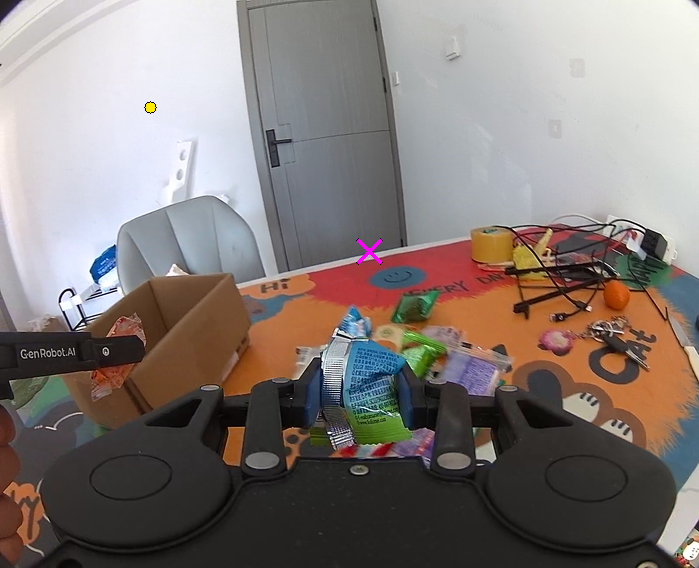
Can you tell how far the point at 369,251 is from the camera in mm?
2146 mm.
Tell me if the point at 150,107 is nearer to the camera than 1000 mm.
No.
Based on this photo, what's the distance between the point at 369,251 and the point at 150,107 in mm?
1723 mm.
